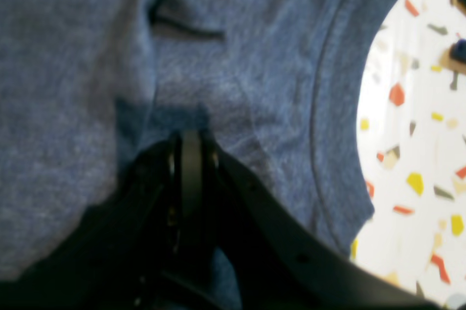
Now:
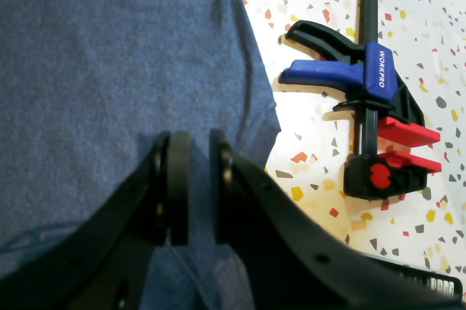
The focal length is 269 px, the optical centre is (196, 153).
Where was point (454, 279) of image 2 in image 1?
out of view
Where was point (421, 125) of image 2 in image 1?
out of view
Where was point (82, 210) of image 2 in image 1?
hidden
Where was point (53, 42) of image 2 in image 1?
out of view
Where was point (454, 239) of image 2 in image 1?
out of view
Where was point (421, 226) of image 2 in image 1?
out of view
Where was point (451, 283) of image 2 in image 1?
out of view
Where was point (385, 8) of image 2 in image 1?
out of view
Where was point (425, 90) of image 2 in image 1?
out of view
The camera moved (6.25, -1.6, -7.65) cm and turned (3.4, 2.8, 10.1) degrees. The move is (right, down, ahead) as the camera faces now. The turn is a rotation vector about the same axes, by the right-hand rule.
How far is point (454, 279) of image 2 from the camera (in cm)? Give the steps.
Match in image 1: out of view, so can't triangulate
Depth: about 24.9 cm
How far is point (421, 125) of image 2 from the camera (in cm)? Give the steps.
Match in image 1: out of view, so can't triangulate
Depth: about 28.0 cm
